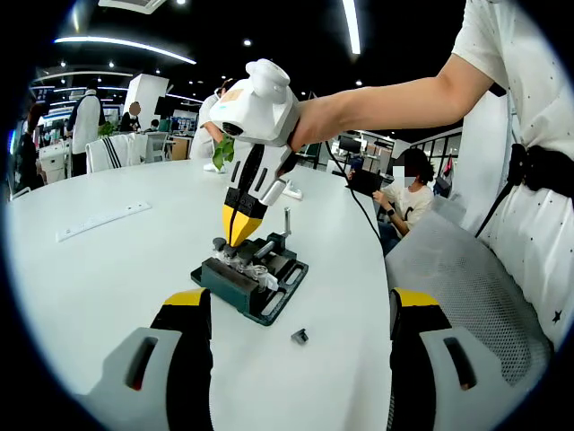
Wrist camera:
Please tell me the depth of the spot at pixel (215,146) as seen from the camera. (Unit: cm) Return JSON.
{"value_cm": 138.6}
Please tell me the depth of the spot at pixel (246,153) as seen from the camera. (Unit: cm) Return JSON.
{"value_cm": 21.5}
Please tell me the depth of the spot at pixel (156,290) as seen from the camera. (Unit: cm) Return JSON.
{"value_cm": 18.5}
